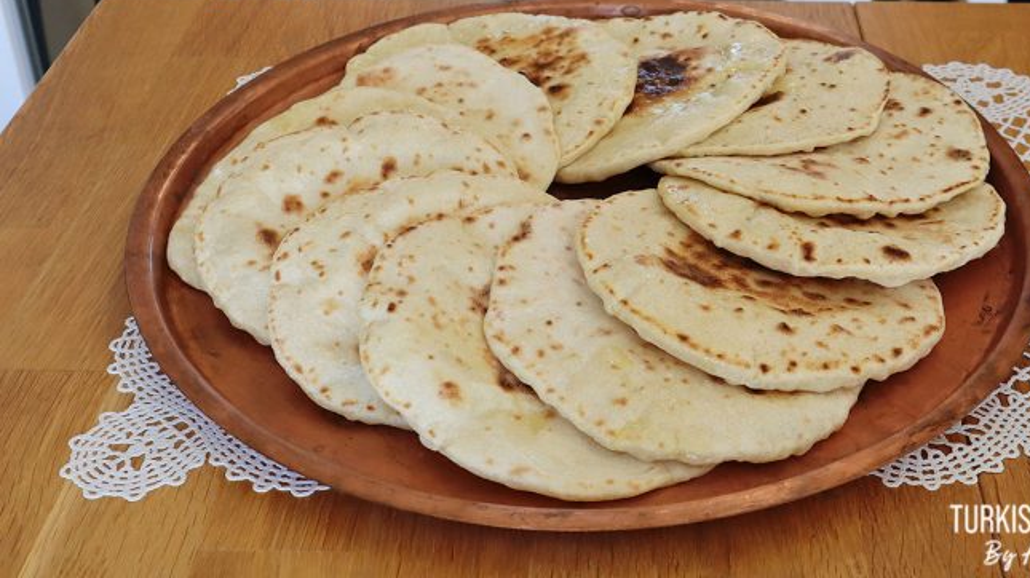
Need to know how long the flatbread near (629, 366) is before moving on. 0.179 m
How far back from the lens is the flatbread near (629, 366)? 0.963 m
